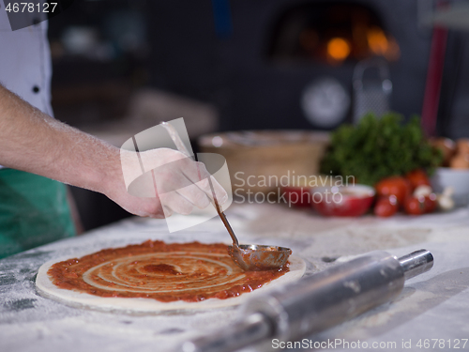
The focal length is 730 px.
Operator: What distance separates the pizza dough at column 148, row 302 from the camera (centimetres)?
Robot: 79.3
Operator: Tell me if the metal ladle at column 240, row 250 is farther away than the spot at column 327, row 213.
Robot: No.
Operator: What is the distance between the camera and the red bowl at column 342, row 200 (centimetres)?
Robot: 124.1
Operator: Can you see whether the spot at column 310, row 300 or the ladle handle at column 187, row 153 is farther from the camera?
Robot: ladle handle at column 187, row 153
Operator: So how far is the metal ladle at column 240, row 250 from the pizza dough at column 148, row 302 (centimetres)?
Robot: 15.4
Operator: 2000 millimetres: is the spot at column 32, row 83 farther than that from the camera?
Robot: No.
